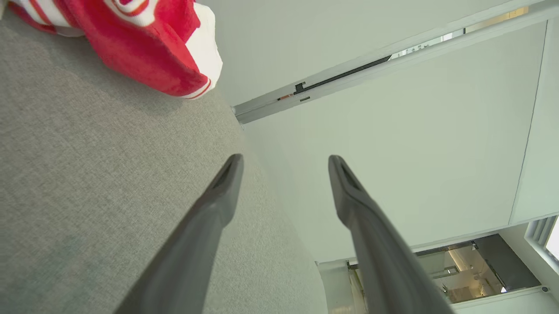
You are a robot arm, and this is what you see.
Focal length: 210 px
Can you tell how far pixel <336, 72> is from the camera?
671 mm

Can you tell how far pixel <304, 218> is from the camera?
1034 mm

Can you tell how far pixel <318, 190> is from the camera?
929 mm

